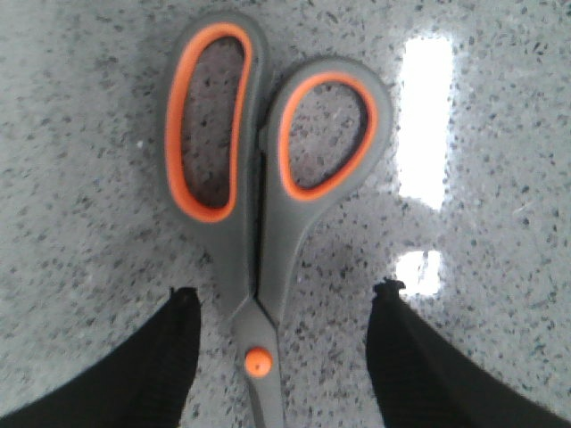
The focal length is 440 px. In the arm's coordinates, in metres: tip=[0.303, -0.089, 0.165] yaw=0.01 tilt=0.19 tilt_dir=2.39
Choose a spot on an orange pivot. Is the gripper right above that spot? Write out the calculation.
Orange pivot: at (259, 362)
Where the gripper would land: (298, 264)
Error right in the picture ~ -0.013 m
Error up in the picture ~ -0.038 m
Picture right, in the arm's axes = (cos(yaw), sin(yaw)) = (cos(0.01), sin(0.01)) = (1.000, 0.010)
Picture up, in the arm's axes = (-sin(yaw), cos(yaw)) = (-0.010, 1.000)
Move = error right * picture right + error up * picture up = -0.013 * (1.000, 0.010) + (-0.038) * (-0.010, 1.000) = (-0.013, -0.038) m
Goal = tip + move = (0.303, -0.089) + (-0.013, -0.038) = (0.290, -0.127) m
Distance to move = sqrt((-0.013)**2 + (-0.038)**2) = 0.040 m
Lined up (within 0.02 m)? 0.040 >= 0.02, so no
